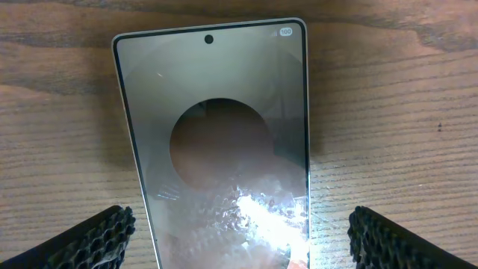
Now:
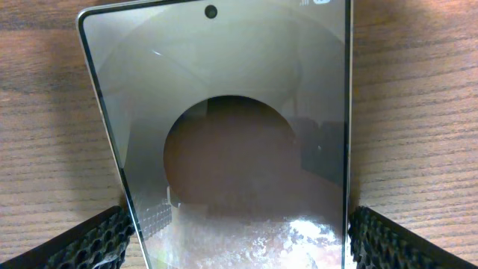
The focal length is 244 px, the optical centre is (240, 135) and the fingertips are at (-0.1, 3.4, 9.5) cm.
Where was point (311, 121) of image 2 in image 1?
[281, 118]
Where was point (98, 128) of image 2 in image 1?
[119, 123]
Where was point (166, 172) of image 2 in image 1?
[171, 159]
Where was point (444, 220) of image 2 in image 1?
[386, 200]
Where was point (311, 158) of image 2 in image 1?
[281, 146]
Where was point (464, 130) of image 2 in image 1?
[396, 129]
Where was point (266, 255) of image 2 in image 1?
[247, 226]
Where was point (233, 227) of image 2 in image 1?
[222, 201]
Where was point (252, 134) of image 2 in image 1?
[238, 128]
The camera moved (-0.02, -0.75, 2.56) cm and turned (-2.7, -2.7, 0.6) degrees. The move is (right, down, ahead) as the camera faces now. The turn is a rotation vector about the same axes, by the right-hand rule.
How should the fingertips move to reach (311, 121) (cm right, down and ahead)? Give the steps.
Match in image 1: (281, 118)
Lens distortion: small
Without the rotation = (281, 118) rotated by (2.7, 2.7, -0.6) degrees = (293, 106)
Disparity in x = 293 - 311 = -18 px
Pixels from centre = 293 - 240 = 53 px
Depth = (focal length * move right - pixels from centre * move ahead) / disparity = (244 * (-0.02) - 53 * 2.56) / (-18) = (-4.88 - 135.68) / (-18) = -140.56 / (-18) = 7.8 cm
Right of the camera = (x - centre x) * depth / focal length = (311 - 240) * 7.8 / 244 = 2.3 cm
Down from the camera = (y - centre y) * depth / focal length = (121 - 135) * 7.8 / 244 = -0.4 cm
Offset = (right, down, depth) - fingertips = (2.3, -0.4, 7.8) - (-0.1, 3.4, 9.5) = (2.4, -3.8, -1.7) cm
Is that point where the fingertips would close? no
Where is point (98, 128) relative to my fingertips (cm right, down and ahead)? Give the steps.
Match in image 1: (119, 123)
Lens distortion: small
Without the rotation = (119, 123) rotated by (2.7, 2.7, -0.6) degrees = (132, 113)
Disparity in x = 132 - 98 = 34 px
Pixels from centre = 132 - 240 = -108 px
Depth = (focal length * move right - pixels from centre * move ahead) / disparity = (244 * (-0.02) - (-108) * 2.56) / 34 = (-4.88 - (-276.48)) / 34 = 271.6 / 34 = 8.0 cm
Right of the camera = (x - centre x) * depth / focal length = (98 - 240) * 8.0 / 244 = -4.7 cm
Down from the camera = (y - centre y) * depth / focal length = (128 - 135) * 8.0 / 244 = -0.2 cm
Offset = (right, down, depth) - fingertips = (-4.7, -0.2, 8.0) - (-0.1, 3.4, 9.5) = (-4.6, -3.6, -1.5) cm
Is that point where the fingertips would close? no
